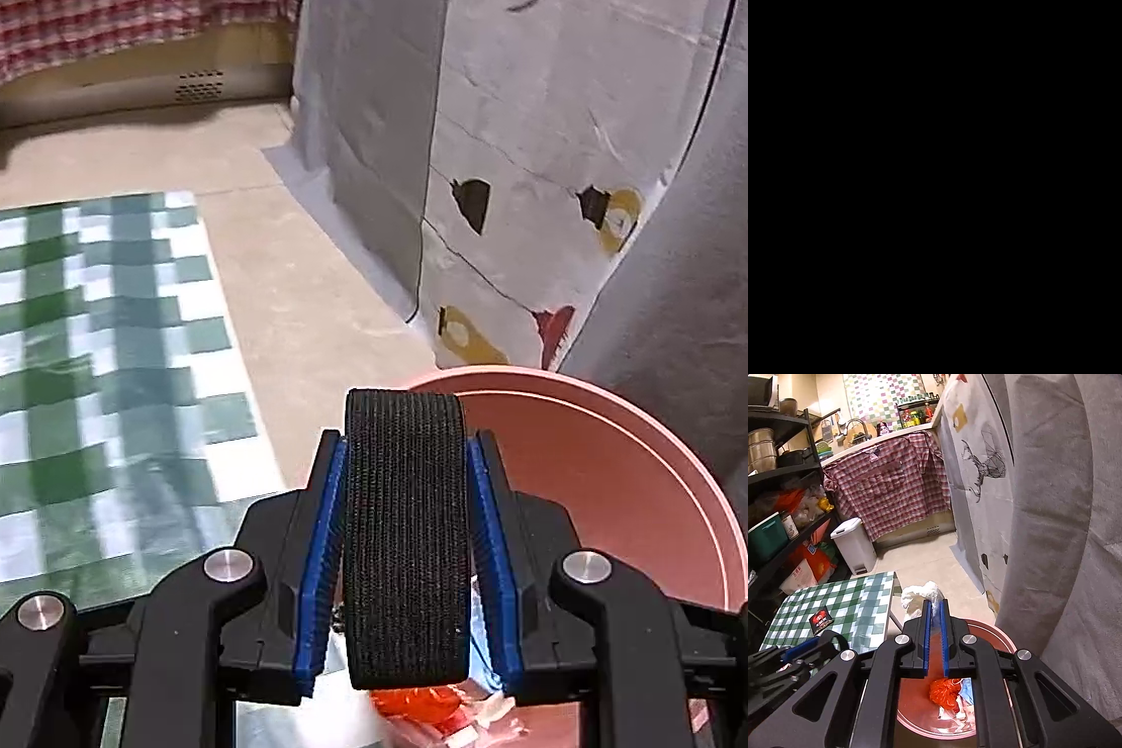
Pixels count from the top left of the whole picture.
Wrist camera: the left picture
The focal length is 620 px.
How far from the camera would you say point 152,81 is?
1.089 m

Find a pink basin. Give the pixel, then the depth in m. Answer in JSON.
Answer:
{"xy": [663, 473], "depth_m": 0.359}

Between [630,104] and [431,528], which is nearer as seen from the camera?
[431,528]

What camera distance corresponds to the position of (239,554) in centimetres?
8.5

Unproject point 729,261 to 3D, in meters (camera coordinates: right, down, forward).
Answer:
(0.204, -0.060, 0.312)

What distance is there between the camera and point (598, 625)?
0.237ft

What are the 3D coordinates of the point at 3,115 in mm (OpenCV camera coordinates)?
(-742, -477, 990)

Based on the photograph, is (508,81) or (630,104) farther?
(508,81)

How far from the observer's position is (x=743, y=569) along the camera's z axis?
291 millimetres

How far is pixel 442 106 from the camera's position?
23.97 inches

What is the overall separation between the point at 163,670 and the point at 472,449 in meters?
0.072

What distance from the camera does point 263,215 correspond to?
3.120ft

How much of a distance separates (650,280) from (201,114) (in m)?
1.059

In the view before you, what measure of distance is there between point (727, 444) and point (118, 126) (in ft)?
3.807

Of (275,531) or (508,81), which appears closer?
(275,531)

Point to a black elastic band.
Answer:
(406,524)

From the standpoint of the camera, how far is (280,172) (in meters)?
1.040

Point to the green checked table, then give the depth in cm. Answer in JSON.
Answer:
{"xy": [55, 342], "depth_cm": 30.3}

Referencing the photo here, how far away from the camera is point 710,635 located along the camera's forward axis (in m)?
0.070

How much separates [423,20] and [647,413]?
1.568 feet
